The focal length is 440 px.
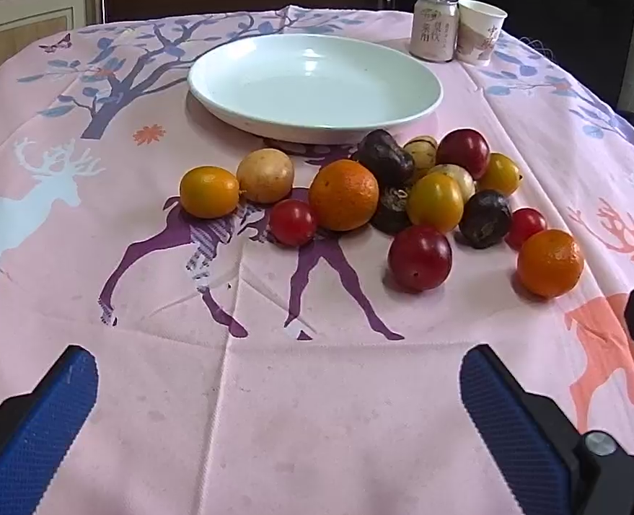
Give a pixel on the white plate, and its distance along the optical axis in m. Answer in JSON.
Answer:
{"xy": [315, 86], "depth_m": 0.456}

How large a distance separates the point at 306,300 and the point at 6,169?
0.29 metres

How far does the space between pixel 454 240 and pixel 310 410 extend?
0.16 metres

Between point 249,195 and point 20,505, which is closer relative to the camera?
point 20,505

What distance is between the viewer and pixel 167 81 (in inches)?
18.06

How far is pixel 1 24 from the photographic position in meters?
0.96

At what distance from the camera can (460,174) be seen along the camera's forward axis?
297 mm

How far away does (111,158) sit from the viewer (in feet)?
1.15

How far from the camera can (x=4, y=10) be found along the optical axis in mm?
939

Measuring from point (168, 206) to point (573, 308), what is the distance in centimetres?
29.1

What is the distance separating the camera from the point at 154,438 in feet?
0.61

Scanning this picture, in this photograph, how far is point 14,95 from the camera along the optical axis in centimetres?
43.0

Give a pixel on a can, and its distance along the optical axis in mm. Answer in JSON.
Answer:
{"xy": [434, 27], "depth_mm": 529}

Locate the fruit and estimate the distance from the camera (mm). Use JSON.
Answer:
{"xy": [418, 259], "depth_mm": 250}

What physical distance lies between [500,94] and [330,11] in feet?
1.29

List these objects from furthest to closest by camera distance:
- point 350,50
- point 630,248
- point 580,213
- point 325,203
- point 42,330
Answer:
point 350,50 → point 580,213 → point 630,248 → point 325,203 → point 42,330

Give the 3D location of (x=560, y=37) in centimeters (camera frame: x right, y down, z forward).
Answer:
(84.3, -71.9, 120.6)

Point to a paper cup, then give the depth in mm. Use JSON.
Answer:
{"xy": [481, 32], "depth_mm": 528}

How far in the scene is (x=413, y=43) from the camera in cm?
56.5

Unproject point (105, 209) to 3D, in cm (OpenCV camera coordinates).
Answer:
(-15.6, -3.4, 30.1)

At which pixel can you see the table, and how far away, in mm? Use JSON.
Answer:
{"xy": [285, 474], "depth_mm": 181}

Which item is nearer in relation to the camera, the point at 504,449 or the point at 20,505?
the point at 20,505

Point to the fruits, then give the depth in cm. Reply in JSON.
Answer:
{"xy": [379, 203], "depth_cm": 29.8}
